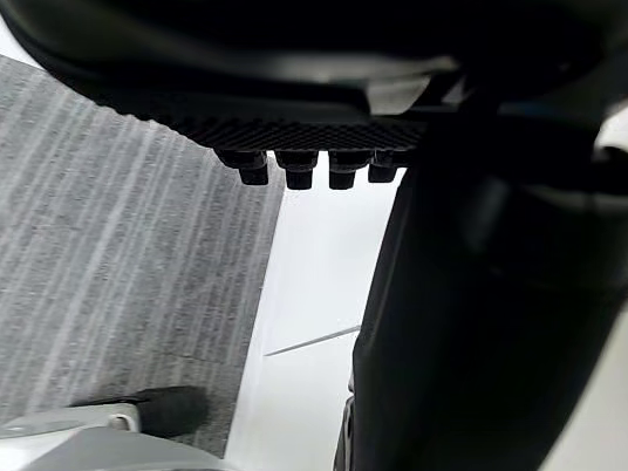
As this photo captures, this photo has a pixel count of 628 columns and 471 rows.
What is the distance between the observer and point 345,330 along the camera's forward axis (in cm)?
31.8

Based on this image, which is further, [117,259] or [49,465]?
[117,259]

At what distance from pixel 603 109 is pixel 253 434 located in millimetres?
528

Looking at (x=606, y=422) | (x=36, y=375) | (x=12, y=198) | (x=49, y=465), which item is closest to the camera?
(x=606, y=422)

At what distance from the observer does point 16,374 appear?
1.630 ft

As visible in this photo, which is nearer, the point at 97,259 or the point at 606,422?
the point at 606,422

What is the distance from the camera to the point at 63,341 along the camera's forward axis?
1.751ft

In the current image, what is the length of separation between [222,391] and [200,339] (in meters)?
0.098

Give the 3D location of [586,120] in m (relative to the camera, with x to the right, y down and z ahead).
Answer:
(0.039, -0.016, 0.050)

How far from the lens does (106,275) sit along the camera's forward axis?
588 millimetres

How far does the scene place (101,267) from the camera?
0.589m

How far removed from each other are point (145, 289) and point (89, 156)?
27.0cm

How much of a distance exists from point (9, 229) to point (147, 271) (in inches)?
8.28

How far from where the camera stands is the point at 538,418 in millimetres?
50

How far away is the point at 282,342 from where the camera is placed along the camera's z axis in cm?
47.2

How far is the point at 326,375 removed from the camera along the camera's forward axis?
12.89 inches

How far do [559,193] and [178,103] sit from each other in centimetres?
5.8

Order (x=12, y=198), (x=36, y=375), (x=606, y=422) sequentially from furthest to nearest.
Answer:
(x=12, y=198) → (x=36, y=375) → (x=606, y=422)

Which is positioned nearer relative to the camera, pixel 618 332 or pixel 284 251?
pixel 618 332

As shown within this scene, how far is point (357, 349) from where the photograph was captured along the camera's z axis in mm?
66

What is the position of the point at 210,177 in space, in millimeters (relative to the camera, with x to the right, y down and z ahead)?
(-217, -121, 732)

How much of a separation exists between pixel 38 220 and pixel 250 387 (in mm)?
441

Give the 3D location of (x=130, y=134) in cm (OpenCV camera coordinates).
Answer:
(-36.0, -19.8, 69.2)
